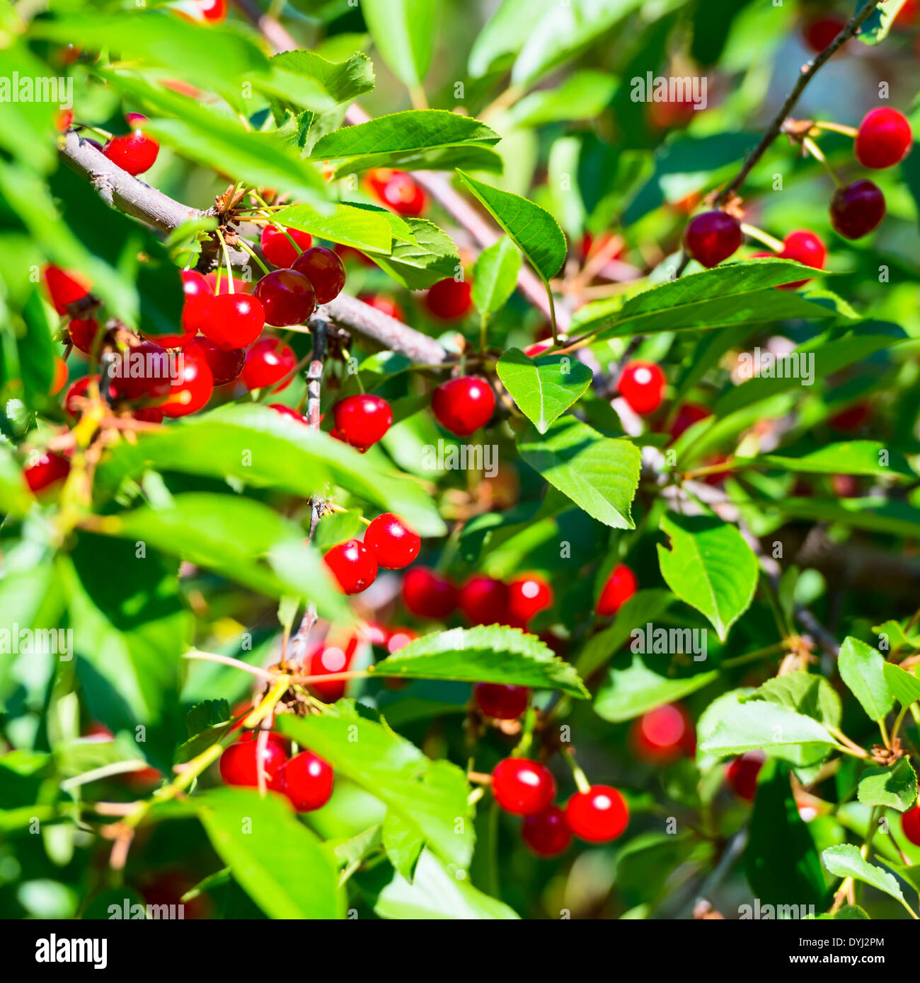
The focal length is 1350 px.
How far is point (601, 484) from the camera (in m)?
0.39
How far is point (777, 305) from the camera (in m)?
0.40
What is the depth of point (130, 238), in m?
0.31
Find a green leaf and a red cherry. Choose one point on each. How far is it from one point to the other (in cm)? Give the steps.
Green leaf: pixel (483, 660), depth ~ 34.8 cm
Red cherry: pixel (189, 386), depth ~ 34.4 cm
Offset across the image ~ 10.3 cm
Depth offset = 34.8 - 34.4 = 0.4 cm
Total distance = sqrt(offset across the image**2 + depth offset**2) = sqrt(10.3**2 + 0.4**2) = 10.3 cm
